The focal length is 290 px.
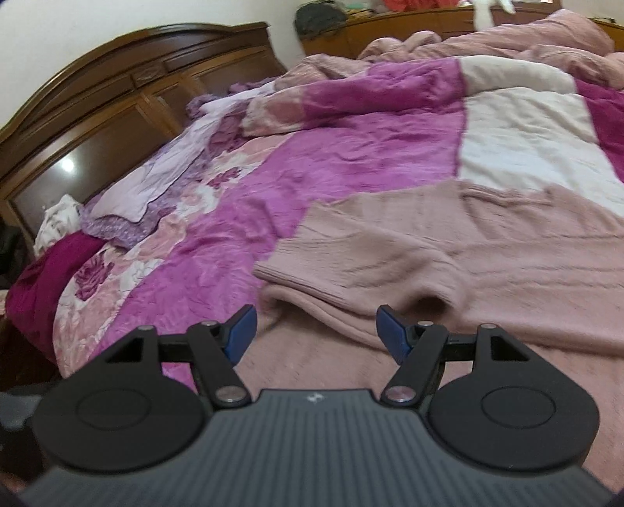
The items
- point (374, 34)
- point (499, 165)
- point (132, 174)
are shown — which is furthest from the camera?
point (374, 34)

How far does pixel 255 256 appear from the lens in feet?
1.171

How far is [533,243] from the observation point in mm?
224

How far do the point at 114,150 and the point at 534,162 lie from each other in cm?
122.6

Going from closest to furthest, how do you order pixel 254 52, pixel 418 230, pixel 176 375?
1. pixel 176 375
2. pixel 418 230
3. pixel 254 52

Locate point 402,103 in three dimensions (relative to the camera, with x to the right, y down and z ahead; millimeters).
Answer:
(187, -300, 563)

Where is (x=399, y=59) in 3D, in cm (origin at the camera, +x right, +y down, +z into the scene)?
(29.5, -64.5, 85.3)

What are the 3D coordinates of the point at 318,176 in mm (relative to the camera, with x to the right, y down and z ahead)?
(3, -101, 447)

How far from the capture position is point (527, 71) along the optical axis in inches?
16.19

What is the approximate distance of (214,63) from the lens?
1.277 meters

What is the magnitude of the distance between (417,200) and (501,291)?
0.538ft

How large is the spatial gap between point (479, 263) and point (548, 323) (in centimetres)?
9.4

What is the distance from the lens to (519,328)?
0.166 meters

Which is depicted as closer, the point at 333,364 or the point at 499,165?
the point at 333,364

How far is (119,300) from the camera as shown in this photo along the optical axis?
1.229ft

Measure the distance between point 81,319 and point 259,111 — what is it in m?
0.673

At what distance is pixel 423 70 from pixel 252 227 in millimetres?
529

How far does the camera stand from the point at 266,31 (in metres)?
1.622

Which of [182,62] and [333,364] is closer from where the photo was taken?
[333,364]

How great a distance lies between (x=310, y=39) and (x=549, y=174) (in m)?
2.367

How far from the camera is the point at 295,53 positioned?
2.008 meters

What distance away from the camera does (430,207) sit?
1.051 feet

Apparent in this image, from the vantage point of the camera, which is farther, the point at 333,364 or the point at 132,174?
the point at 132,174
